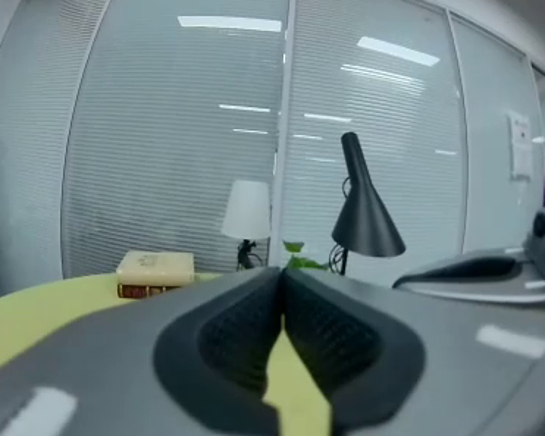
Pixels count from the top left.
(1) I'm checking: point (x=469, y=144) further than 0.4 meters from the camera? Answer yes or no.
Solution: yes
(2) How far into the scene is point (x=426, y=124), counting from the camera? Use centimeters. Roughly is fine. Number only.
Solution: 97
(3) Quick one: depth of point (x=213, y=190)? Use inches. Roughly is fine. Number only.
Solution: 38
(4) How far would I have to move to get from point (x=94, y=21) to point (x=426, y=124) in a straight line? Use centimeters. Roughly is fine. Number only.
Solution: 203
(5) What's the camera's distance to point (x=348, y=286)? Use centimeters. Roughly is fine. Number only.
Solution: 9
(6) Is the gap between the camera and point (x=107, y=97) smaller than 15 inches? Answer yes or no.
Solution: no
